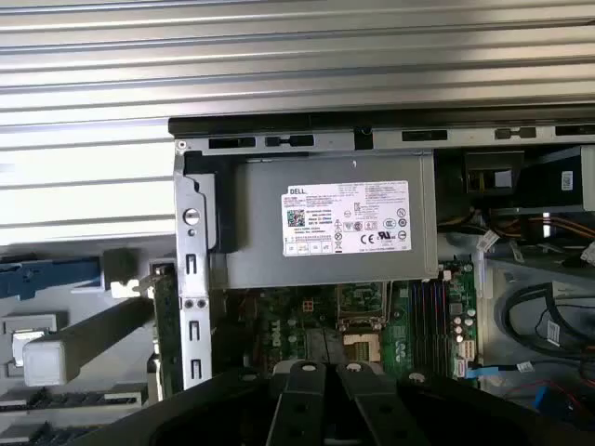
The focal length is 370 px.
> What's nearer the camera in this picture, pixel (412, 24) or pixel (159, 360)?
pixel (159, 360)
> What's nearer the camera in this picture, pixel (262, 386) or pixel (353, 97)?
pixel (262, 386)
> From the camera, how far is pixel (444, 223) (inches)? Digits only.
14.5
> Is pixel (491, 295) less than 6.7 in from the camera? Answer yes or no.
no
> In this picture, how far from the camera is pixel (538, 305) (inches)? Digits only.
15.1
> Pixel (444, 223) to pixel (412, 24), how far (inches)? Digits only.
8.2
